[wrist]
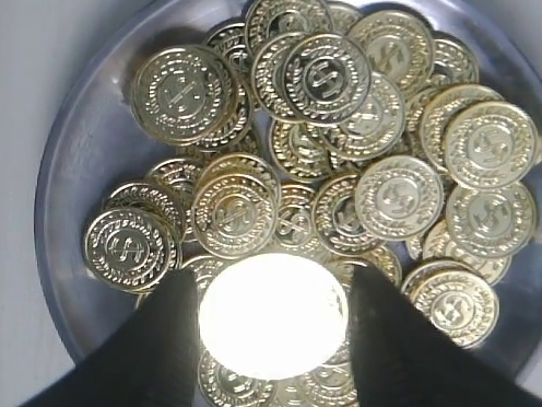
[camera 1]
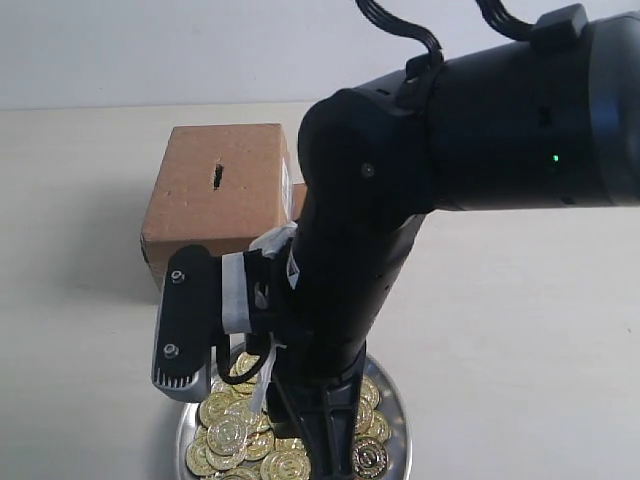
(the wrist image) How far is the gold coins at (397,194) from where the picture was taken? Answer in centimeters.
Roughly 21.0 centimeters
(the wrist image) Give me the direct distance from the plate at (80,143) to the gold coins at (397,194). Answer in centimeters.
Roughly 12.3 centimeters
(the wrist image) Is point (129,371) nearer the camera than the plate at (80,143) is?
Yes
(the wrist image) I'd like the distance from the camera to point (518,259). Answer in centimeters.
Roughly 21.8 centimeters
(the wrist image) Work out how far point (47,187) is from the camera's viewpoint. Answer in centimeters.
Roughly 20.4 centimeters
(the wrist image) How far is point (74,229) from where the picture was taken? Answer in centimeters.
Roughly 21.2 centimeters
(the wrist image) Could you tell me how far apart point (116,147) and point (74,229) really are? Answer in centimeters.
Roughly 3.6 centimeters
